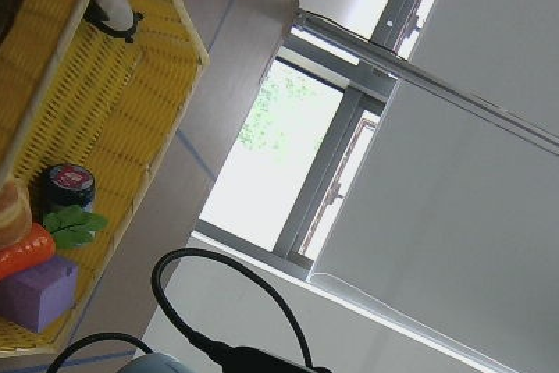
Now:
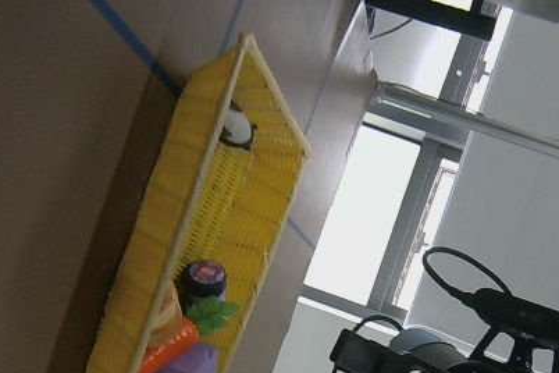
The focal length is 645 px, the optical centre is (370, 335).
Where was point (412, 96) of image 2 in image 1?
[337, 31]
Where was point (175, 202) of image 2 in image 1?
[24, 81]
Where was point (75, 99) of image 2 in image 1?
out of view
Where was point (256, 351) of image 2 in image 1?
[139, 281]
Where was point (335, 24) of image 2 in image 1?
out of view
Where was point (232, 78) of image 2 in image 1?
out of view
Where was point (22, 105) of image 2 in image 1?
out of view
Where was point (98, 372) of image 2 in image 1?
out of view
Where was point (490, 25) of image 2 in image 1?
out of view
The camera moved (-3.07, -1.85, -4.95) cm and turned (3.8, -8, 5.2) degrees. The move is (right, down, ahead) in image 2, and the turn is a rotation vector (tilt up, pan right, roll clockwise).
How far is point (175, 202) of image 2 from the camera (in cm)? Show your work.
Match in image 1: (24, 81)
Lens distortion: small
With the camera's turn undone = (24, 81) rotated by (-3.8, 8, -5.2) degrees = (121, 169)
Shift in x = 121 - 175 = -54 px
Pixels from centre = 121 - 370 = -249 px
Depth = (focal length × move right - pixels from centre × move ahead) / shift = (645 × (-3.07) - (-249) × (-4.95)) / (-54) = (-1980.15 - 1232.55) / (-54) = -3212.7 / (-54) = 59.5 cm
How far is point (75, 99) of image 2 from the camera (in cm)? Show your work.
Match in image 1: out of view, so can't triangulate
Depth ≈ 47.5 cm
